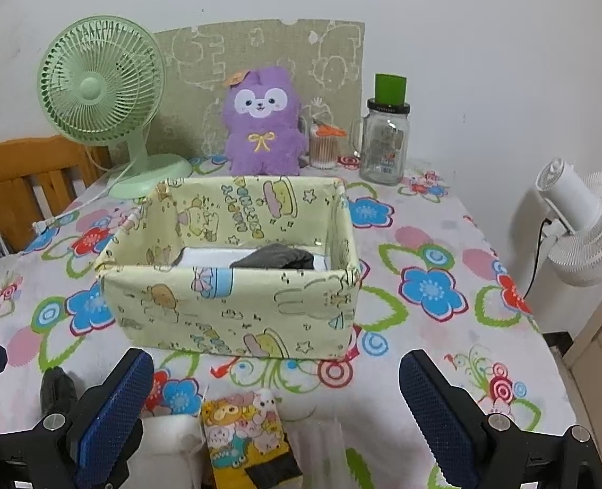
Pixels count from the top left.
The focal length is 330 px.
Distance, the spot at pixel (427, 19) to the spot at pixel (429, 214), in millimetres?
396 millimetres.
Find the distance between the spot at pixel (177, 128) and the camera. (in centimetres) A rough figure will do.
63 centimetres.
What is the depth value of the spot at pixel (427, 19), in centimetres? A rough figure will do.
49 centimetres.
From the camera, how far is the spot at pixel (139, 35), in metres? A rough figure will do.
0.35 metres.
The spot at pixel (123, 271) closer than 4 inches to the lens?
No.
